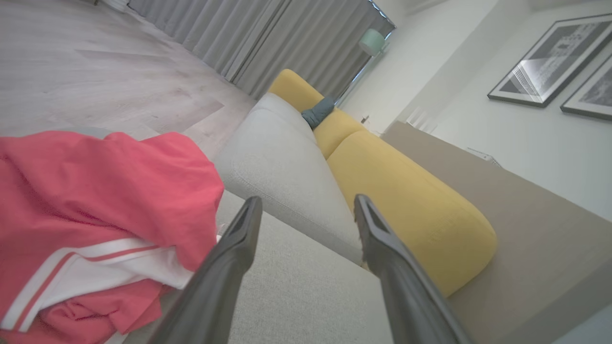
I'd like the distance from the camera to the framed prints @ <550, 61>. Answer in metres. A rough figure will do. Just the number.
1.3
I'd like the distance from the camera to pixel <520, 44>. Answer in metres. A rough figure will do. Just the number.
1.6
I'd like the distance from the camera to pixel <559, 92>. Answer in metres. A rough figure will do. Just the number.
1.2
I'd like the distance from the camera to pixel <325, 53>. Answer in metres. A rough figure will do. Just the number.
3.4
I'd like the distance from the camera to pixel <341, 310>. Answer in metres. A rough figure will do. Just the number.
0.4
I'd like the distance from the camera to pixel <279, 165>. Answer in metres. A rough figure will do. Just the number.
0.8
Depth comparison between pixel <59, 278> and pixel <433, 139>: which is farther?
pixel <433, 139>
